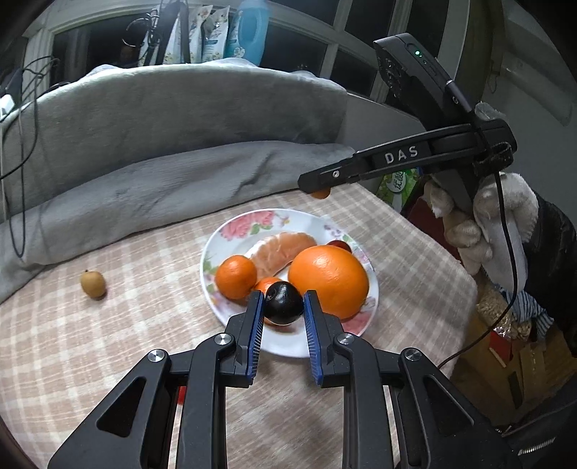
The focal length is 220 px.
Q1. Report the point-to-point distance between point [408, 256] and the dark round fruit seen at [283, 302]. (Unit: cm) Number only.
A1. 27.1

Q2. Work out how far point [170, 225] is from the camera's viewpoint. (Unit: cm) Number only.
A2. 26.2

Q3. How far apart, point to point, are the peeled citrus segment seen at [283, 245] and point [255, 386], in cm? Number only.
A3. 14.3

Q4. checking depth order, the peeled citrus segment seen at [283, 245] or the dark round fruit seen at [283, 302] nearer the camera?
A4. dark round fruit

